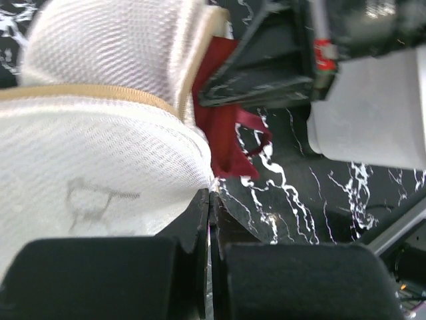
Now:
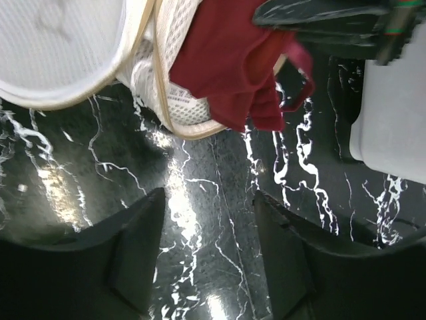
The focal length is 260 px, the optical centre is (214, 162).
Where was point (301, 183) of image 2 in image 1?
[269, 182]
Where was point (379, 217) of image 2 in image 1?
[351, 203]
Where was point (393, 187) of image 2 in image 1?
[359, 174]
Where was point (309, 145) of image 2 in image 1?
[269, 146]
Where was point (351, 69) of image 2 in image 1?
hidden
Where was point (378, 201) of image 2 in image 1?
[347, 189]
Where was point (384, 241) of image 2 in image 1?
[361, 226]
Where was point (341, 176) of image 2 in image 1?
[307, 170]
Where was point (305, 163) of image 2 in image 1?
[269, 163]
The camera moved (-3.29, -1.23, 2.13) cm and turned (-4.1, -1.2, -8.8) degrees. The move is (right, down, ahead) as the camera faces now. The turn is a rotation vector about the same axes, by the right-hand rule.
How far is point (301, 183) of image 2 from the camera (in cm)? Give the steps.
Same point in image 1: (269, 182)
Lens distortion: small
Without the rotation = (269, 182) rotated by (4.1, 1.2, 8.8) degrees = (272, 172)
Shift in x = 272 − 301 = -29 px
Pixels from centre = 272 − 214 = 58 px
Depth = (focal length × move right − pixels from centre × move ahead) / shift = (260 × (-3.29) − 58 × 2.13) / (-29) = (-855.4 − 123.54) / (-29) = -978.94 / (-29) = 33.8 cm
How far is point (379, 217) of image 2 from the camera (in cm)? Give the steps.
Same point in image 1: (351, 203)
Lens distortion: small
Without the rotation = (351, 203) rotated by (4.1, 1.2, 8.8) degrees = (350, 205)
Shift in x = 350 − 379 = -29 px
Pixels from centre = 350 − 214 = 136 px
Depth = (focal length × move right − pixels from centre × move ahead) / shift = (260 × (-3.29) − 136 × 2.13) / (-29) = (-855.4 − 289.68) / (-29) = -1145.08 / (-29) = 39.5 cm
